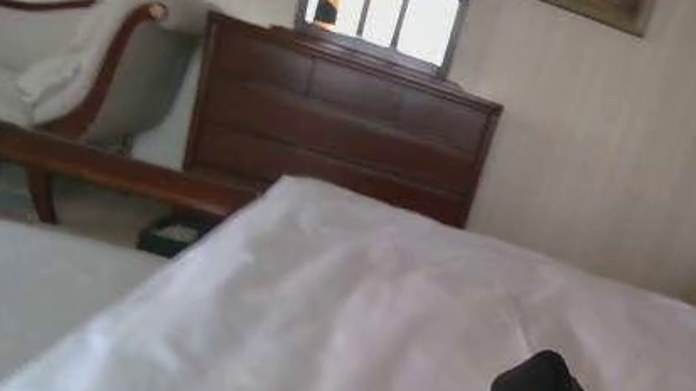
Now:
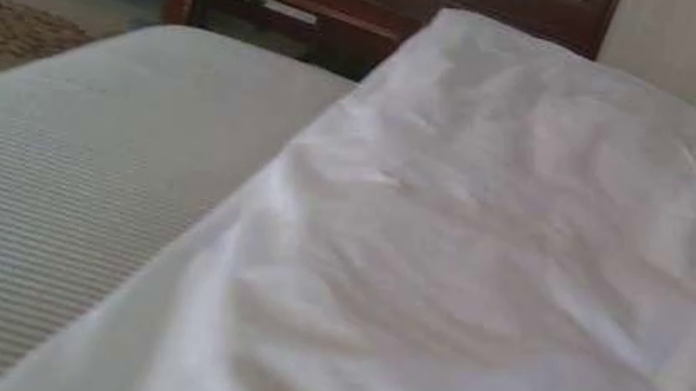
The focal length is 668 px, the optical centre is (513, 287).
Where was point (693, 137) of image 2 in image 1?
[539, 306]
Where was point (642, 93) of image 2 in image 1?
[491, 256]
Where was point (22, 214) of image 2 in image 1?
out of view
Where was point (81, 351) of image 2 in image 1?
out of view
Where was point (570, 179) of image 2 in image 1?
out of view
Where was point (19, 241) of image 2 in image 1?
out of view
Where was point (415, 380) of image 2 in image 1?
out of view
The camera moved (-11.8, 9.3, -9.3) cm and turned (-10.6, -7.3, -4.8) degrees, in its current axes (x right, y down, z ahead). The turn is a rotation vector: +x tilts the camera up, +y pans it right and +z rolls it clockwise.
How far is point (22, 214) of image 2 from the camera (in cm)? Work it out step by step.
In image 1: out of view, so can't triangulate
Estimated depth ≈ 59.3 cm
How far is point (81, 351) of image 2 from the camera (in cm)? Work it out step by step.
In image 1: out of view, so can't triangulate
Estimated depth ≈ 29.1 cm
